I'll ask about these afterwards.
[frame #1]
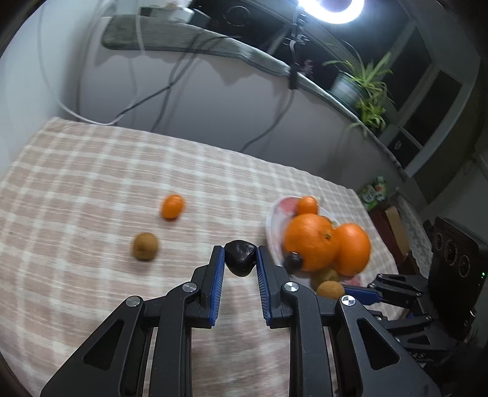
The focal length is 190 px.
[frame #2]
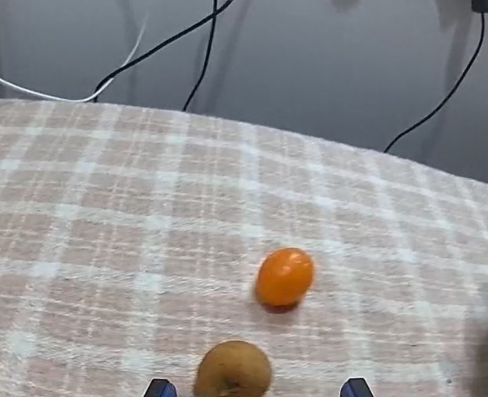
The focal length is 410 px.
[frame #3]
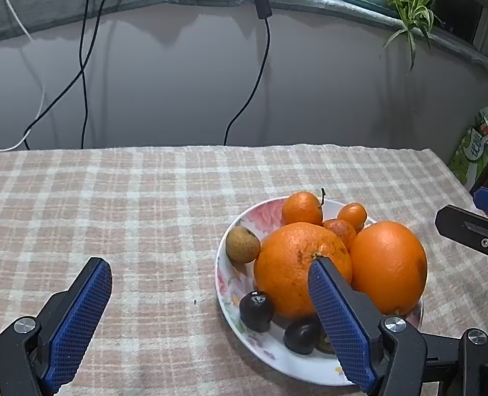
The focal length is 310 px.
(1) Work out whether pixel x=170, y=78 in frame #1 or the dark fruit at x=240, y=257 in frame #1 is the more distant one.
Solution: Of pixel x=170, y=78 in frame #1 and the dark fruit at x=240, y=257 in frame #1, the more remote from the camera is pixel x=170, y=78 in frame #1.
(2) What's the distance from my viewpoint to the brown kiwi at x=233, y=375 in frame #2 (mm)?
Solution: The brown kiwi at x=233, y=375 in frame #2 is at a depth of 132 mm.
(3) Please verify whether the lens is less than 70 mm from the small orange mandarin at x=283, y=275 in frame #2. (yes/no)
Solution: No
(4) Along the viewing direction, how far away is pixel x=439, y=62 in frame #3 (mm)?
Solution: The range from the camera to pixel x=439, y=62 in frame #3 is 557 mm.
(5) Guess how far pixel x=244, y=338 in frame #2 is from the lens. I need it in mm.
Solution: From the look of it, pixel x=244, y=338 in frame #2 is 165 mm from the camera.
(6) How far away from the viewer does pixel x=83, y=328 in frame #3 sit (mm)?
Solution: Pixel x=83, y=328 in frame #3 lies at roughly 78 mm from the camera.
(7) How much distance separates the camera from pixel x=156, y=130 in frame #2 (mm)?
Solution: The image puts pixel x=156, y=130 in frame #2 at a depth of 271 mm.
